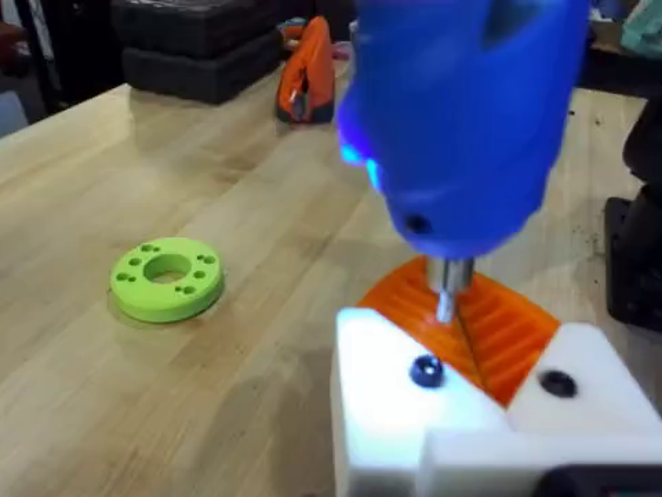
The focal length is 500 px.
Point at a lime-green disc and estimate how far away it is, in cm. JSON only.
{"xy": [167, 276], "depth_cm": 42.6}
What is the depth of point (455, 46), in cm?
8.7
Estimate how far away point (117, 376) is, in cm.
34.6
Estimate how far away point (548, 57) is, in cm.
8.8
